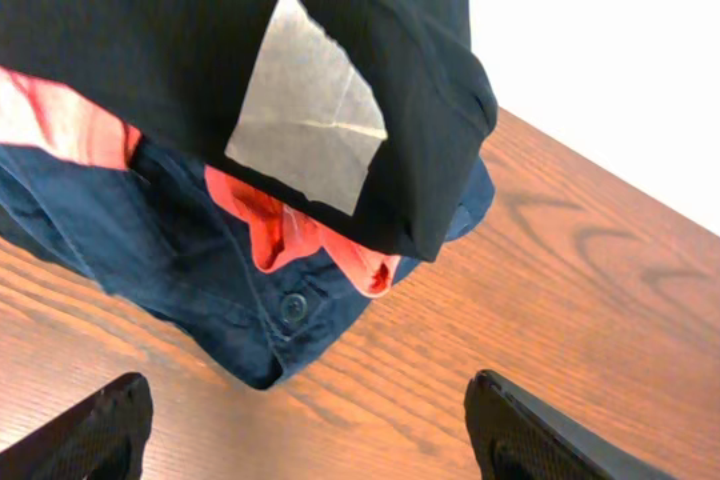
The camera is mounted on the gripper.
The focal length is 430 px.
| forward gap from the jaw tips along the gripper's pointing direction to the button | 12.4 cm. |
| the navy garment @ (131, 226) left/right of gripper | Left. |
| remaining stroke from the gripper tips to the navy garment @ (131, 226) | 12.3 cm. |
| the button lateral offset from the jaws | Left by 0.8 cm. |
